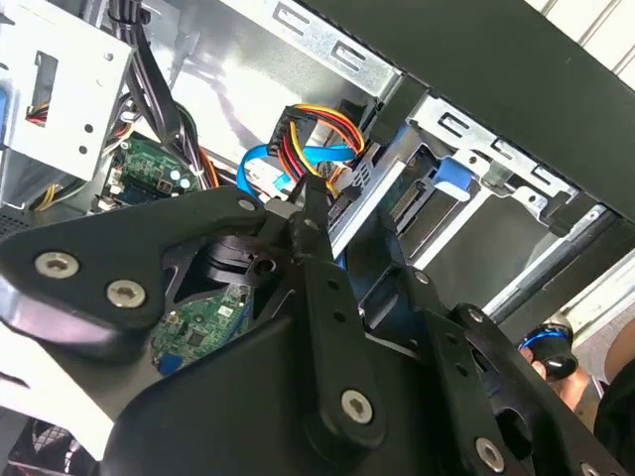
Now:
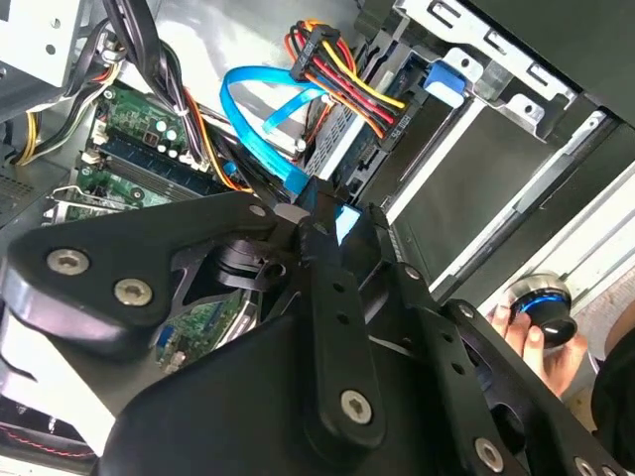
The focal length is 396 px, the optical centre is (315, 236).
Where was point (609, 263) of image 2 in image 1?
[611, 299]
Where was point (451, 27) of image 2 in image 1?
[460, 136]
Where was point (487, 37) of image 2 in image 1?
[494, 144]
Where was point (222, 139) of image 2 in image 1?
hidden
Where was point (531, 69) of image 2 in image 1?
[535, 171]
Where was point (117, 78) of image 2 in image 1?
[133, 131]
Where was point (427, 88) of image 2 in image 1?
[435, 183]
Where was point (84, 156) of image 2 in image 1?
[101, 203]
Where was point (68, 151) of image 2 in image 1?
[85, 195]
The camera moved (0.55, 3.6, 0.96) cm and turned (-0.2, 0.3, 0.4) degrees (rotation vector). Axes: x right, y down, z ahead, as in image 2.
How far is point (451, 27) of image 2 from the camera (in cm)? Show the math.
In image 1: (460, 136)
Lens distortion: small
Without the rotation = (460, 136) rotated by (0.2, -0.3, -0.4) degrees = (457, 134)
Parallax in y = 134 - 27 = 107 px
Pixels from centre = 134 - 236 = -102 px
Depth = (focal length * move down - pixels from centre * move ahead) / parallax = (396 * 3.6 - (-102) * 0.96) / 107 = (1425.6 - (-97.92)) / 107 = 1523.52 / 107 = 14.2 cm
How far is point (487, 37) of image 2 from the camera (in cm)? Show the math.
In image 1: (494, 144)
Lens distortion: small
Without the rotation = (494, 144) rotated by (0.2, -0.3, -0.4) degrees = (491, 142)
Parallax in y = 142 - 37 = 105 px
Pixels from centre = 142 - 236 = -94 px
Depth = (focal length * move down - pixels from centre * move ahead) / parallax = (396 * 3.6 - (-94) * 0.96) / 105 = (1425.6 - (-90.24)) / 105 = 1515.84 / 105 = 14.4 cm
